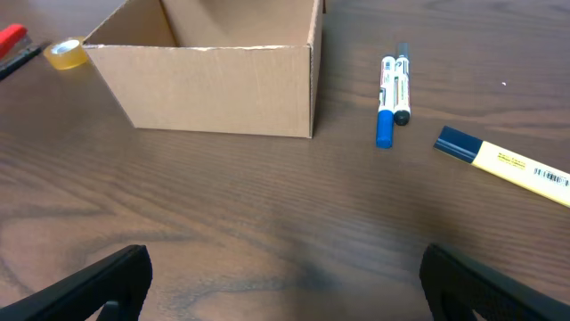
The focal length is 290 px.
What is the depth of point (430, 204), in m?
0.231
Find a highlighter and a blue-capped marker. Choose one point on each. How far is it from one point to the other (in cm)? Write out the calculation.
Highlighter: at (527, 173), depth ≈ 22.8 cm
Blue-capped marker: at (385, 125), depth ≈ 27.0 cm
Offset in the image plane ≈ 10.8 cm
Depth offset = 27.0 − 22.8 = 4.2 cm
Distance = √(offset in the image plane² + depth offset²) = √(10.8² + 4.2²) = 11.6 cm
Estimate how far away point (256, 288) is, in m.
0.200
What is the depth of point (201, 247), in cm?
22.2
